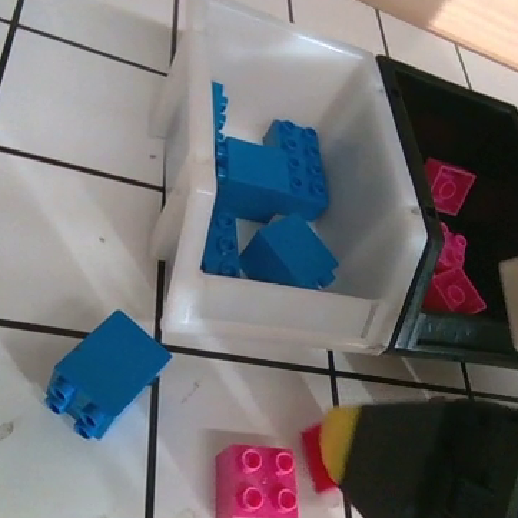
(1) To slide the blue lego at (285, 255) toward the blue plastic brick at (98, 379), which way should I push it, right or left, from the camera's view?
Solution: left
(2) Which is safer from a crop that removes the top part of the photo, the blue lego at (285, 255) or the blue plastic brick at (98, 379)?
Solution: the blue plastic brick
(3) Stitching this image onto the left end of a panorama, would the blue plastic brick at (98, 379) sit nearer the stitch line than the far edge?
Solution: no
